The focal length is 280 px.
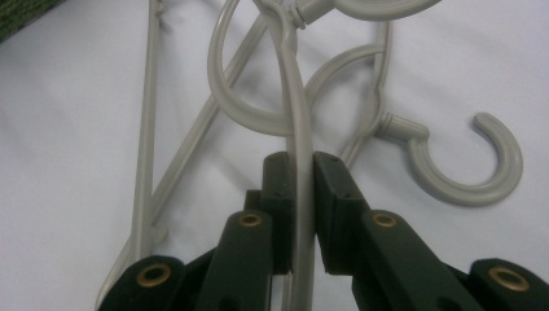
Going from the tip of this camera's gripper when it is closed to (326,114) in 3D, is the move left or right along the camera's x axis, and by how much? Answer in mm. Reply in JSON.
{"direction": "right", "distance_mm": 27}

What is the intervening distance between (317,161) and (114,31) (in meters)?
0.239

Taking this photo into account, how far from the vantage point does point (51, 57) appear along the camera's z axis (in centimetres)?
23.3

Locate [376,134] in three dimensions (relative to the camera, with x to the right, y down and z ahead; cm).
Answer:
(6.6, -1.4, 18.1)

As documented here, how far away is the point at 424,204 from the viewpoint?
16.0cm

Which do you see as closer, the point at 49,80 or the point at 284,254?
the point at 284,254

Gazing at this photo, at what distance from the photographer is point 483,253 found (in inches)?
5.76

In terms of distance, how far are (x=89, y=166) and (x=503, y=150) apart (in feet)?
0.859

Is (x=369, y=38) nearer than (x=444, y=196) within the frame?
No

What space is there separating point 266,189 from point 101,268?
0.453 ft

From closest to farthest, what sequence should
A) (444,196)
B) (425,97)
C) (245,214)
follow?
(245,214) → (444,196) → (425,97)

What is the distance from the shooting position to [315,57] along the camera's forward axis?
8.33 inches

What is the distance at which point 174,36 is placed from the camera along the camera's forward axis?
232 millimetres

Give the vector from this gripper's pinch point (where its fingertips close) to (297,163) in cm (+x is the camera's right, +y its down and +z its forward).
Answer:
(-0.1, -0.4, -1.8)

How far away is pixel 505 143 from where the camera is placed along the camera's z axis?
0.168 m

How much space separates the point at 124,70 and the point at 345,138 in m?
0.178

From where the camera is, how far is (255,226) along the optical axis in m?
0.067

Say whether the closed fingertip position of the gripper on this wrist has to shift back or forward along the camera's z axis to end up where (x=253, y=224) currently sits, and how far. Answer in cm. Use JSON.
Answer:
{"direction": "back", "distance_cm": 4.5}

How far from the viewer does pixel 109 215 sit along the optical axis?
0.174 m

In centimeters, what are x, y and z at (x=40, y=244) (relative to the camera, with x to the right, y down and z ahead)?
(-14.1, 5.4, 16.9)

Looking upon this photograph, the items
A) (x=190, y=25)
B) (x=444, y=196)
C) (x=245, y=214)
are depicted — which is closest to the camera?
(x=245, y=214)

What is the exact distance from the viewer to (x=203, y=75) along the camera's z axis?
21.3 centimetres

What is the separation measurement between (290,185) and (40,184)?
192 millimetres

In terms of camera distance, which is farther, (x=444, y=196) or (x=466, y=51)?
(x=466, y=51)

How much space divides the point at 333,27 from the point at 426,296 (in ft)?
0.712

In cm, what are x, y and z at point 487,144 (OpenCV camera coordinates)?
(13.1, -0.7, 17.2)

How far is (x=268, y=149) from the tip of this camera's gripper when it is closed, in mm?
73
